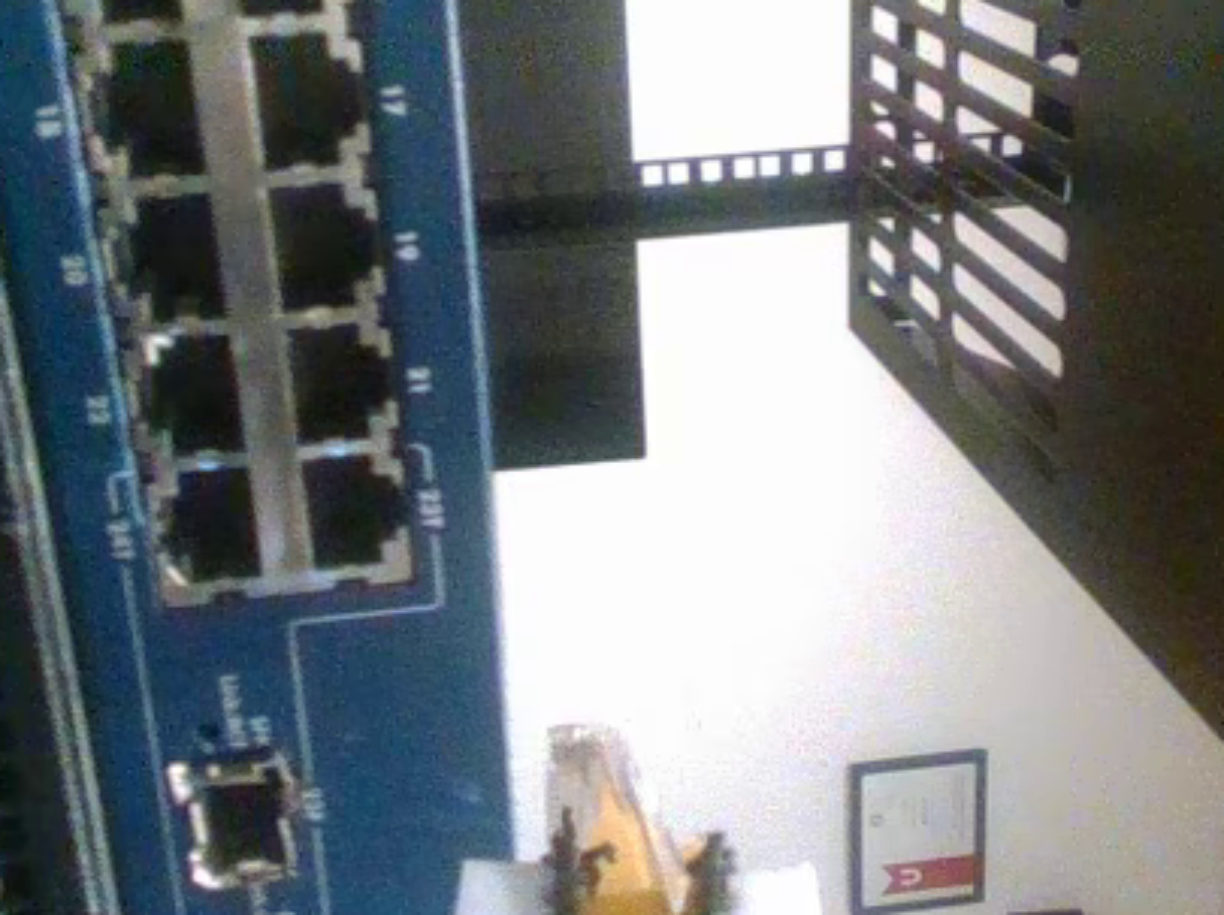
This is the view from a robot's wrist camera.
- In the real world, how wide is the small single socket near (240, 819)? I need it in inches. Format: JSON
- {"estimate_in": 0.5}
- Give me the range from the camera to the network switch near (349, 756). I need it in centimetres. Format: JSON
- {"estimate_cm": 20.0}
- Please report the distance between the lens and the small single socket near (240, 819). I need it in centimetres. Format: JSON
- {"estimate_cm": 20.0}
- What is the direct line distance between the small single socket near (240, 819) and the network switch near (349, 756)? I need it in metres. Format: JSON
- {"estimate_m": 0.014}
